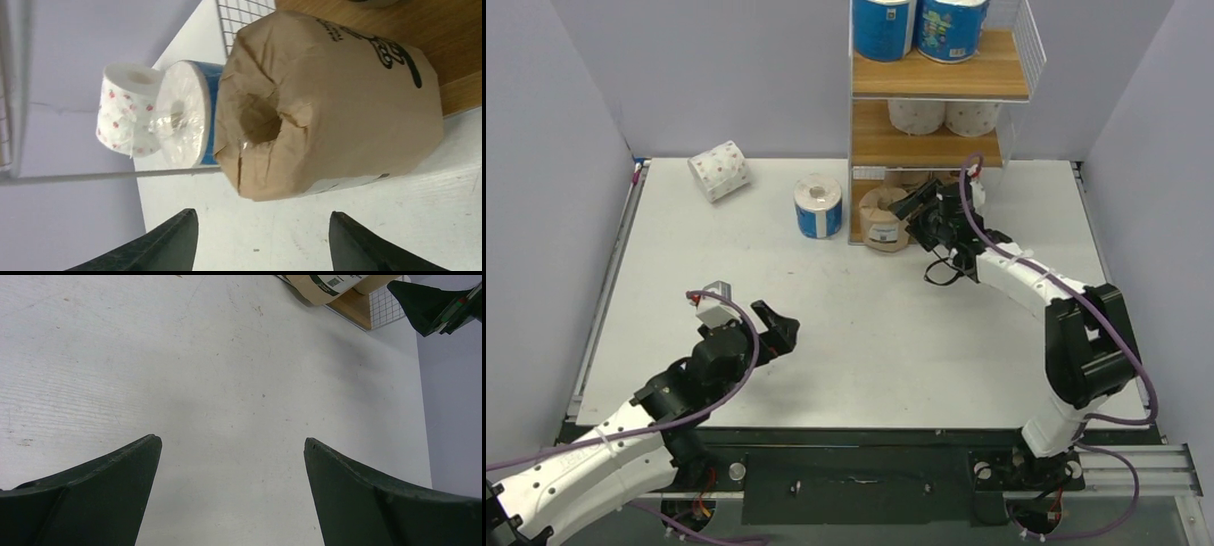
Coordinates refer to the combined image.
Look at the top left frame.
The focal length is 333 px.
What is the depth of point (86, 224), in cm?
69.9
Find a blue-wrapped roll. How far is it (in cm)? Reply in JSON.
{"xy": [186, 114], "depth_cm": 30.4}
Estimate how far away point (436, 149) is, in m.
0.236
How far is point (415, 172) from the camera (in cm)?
24.9
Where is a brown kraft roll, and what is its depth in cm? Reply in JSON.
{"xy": [330, 107], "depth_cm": 15.2}
